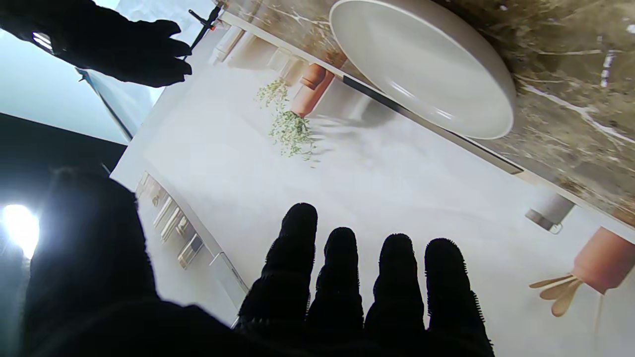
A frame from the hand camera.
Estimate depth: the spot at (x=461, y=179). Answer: ~60.3 centimetres
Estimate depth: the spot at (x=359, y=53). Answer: ~38.5 centimetres
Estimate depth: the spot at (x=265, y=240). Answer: ~75.1 centimetres
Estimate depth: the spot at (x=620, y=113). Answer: ~21.7 centimetres
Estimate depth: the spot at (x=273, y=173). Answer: ~80.8 centimetres
